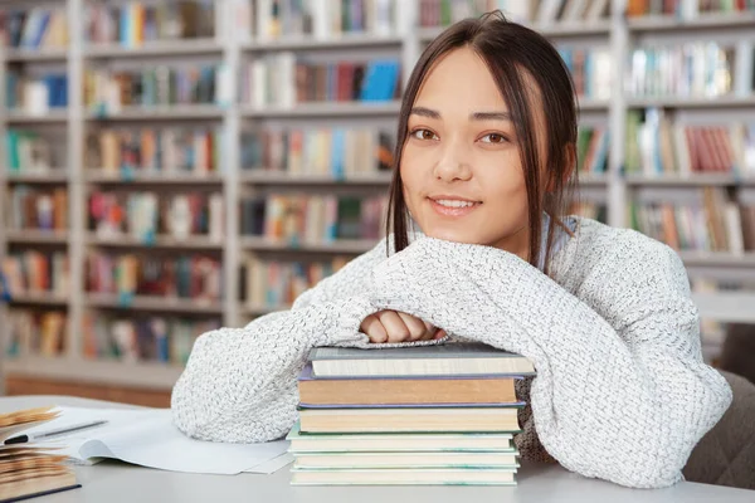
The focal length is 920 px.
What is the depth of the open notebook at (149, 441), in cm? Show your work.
Endpoints: (11, 433), (291, 458)
Real size ~ 30.9 cm
Size in pixels = sqrt((291 - 11)**2 + (458 - 433)**2) = 281 px
Depth = focal length * real size / size in pixels = 920 * 30.9 / 281 = 101.2 cm
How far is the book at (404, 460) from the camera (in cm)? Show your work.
Endpoints: (294, 460), (516, 460)
Real size ~ 21.4 cm
Size in pixels = 516 - 294 = 222 px
Depth = focal length * real size / size in pixels = 920 * 21.4 / 222 = 88.7 cm
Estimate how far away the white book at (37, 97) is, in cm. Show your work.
Endpoints: (35, 80), (35, 115)
Real size ~ 20.2 cm
Size in pixels = 115 - 80 = 35 px
Depth = focal length * real size / size in pixels = 920 * 20.2 / 35 = 531.0 cm
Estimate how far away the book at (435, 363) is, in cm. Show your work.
Endpoints: (307, 360), (530, 360)
Real size ~ 21.0 cm
Size in pixels = 530 - 307 = 223 px
Depth = focal length * real size / size in pixels = 920 * 21.0 / 223 = 86.6 cm
